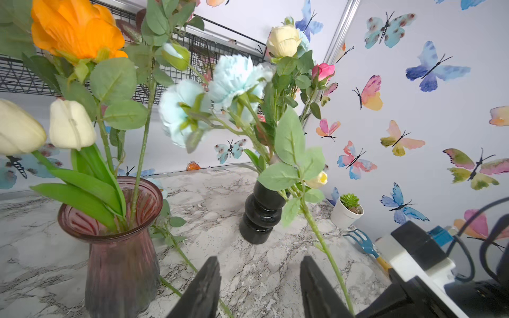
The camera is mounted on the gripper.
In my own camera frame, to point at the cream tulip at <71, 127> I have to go up.
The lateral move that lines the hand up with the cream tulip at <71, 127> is seventeen centimetres left.
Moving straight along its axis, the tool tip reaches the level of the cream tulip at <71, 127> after ten centimetres.
